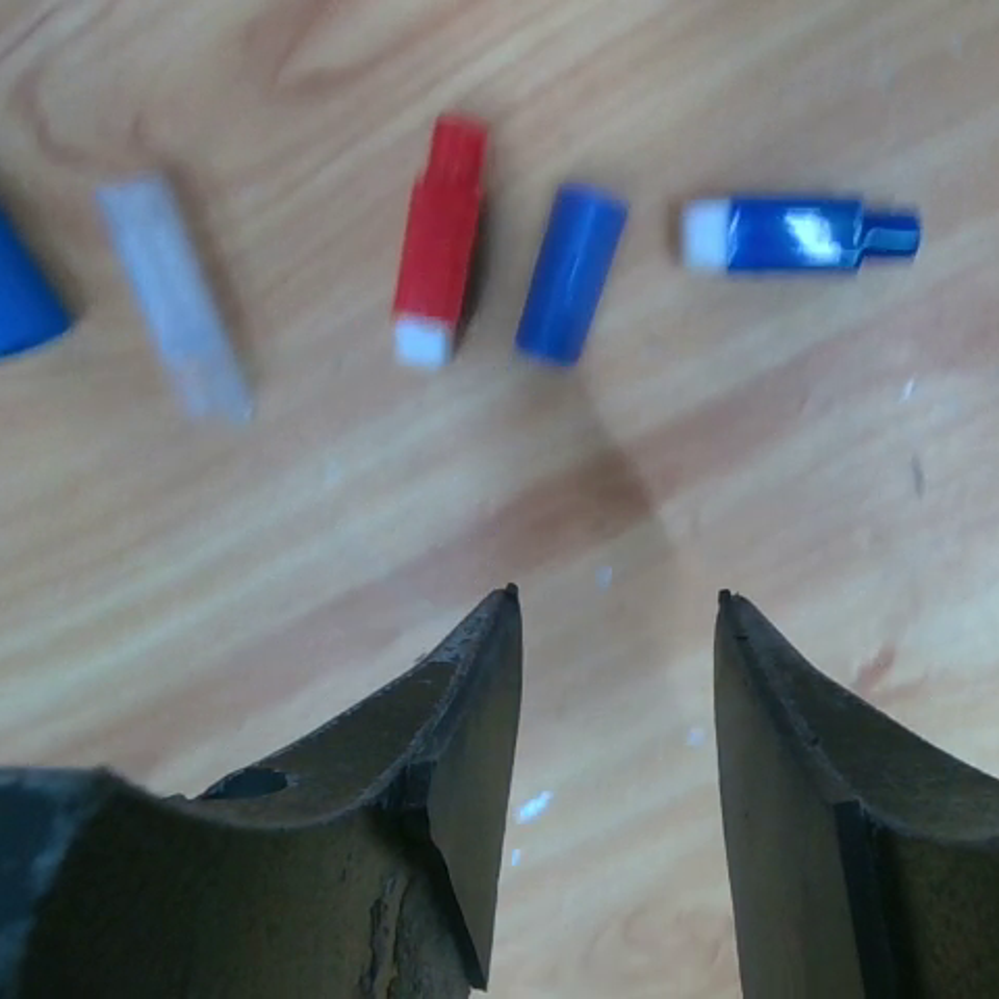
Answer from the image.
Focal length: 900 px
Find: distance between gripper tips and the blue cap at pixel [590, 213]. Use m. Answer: Close to 0.067 m.
